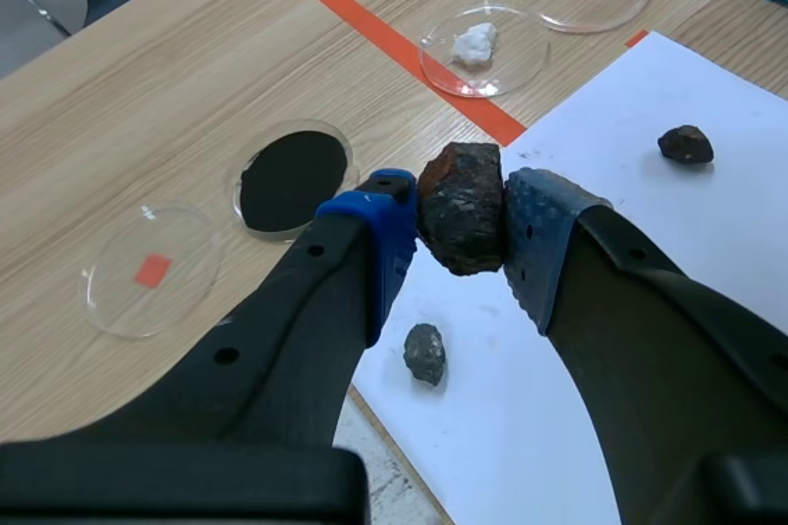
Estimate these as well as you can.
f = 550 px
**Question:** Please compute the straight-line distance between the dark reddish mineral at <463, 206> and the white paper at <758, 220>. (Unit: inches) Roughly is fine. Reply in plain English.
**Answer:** A string stretched from the dark reddish mineral at <463, 206> to the white paper at <758, 220> would measure 9 in.

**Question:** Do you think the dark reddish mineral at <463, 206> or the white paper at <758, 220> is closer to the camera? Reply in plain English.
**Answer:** Between the dark reddish mineral at <463, 206> and the white paper at <758, 220>, the one that comes first in depth is the dark reddish mineral.

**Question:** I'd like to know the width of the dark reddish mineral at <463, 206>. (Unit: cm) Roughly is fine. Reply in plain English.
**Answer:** The span of the dark reddish mineral at <463, 206> from edge to edge is 2 cm.

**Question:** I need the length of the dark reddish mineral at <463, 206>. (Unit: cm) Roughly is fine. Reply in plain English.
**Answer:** Taking its longest dimension, the dark reddish mineral at <463, 206> measures about 4 cm.

